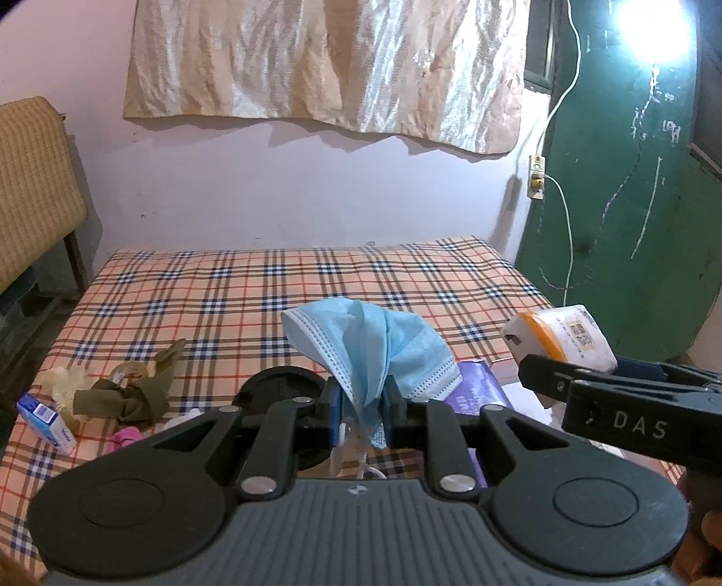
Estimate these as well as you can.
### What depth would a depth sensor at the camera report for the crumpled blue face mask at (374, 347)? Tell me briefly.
The crumpled blue face mask at (374, 347) sits about 15.3 cm away.

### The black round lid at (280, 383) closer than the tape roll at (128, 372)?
yes

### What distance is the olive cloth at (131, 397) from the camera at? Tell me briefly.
Around 29.0 cm.

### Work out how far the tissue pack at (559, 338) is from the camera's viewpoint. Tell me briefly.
The camera is 15.8 cm from the tissue pack at (559, 338).

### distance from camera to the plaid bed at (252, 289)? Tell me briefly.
It's roughly 52.9 cm from the lens.

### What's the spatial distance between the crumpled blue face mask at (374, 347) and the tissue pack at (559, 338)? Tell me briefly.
Roughly 10.1 cm in a straight line.

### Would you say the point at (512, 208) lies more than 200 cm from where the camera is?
no

